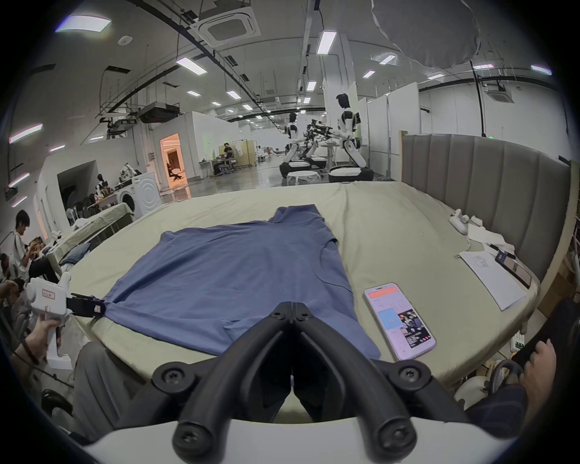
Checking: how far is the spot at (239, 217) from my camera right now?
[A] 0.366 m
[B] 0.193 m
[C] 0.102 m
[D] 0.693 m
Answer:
[D]
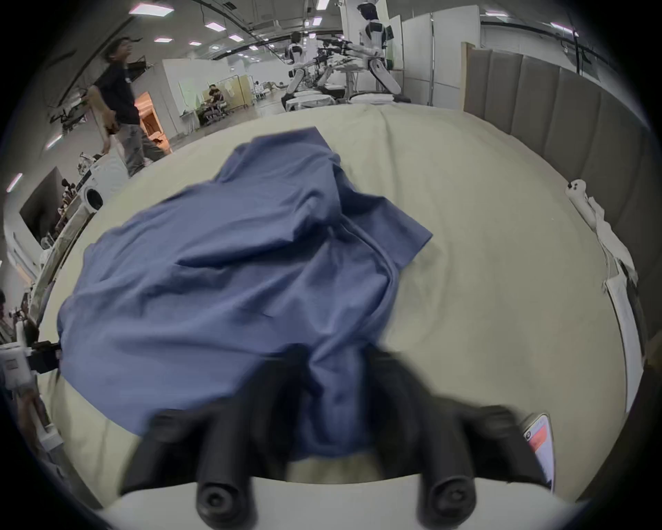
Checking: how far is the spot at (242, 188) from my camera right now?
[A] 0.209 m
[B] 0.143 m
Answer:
[A]
